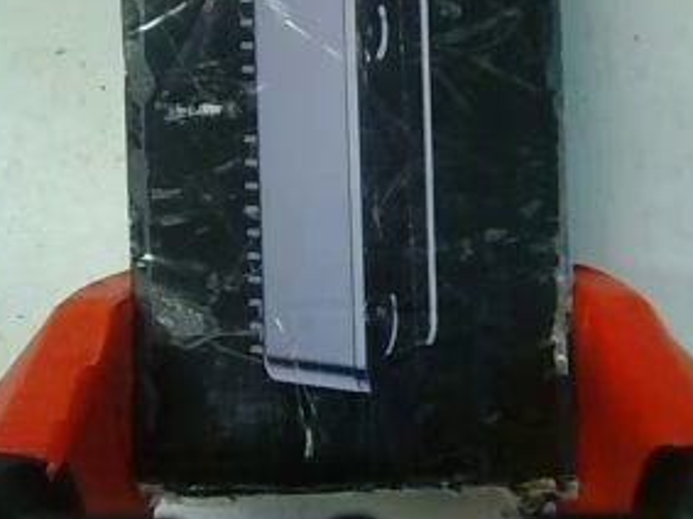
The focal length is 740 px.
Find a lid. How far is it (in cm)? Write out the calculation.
Position in the image: (344, 106)
Endpoints: (129, 118), (557, 103)
Size in the image = √((557 − 129)² + (118 − 103)²) = 428 px
Physical size ≈ 6.0 cm
Depth = focal length × physical size / size in the image = 740 × 6.0 / 428 = 10.4 cm
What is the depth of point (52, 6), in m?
0.15
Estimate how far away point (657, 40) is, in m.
0.13
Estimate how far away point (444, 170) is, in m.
0.10
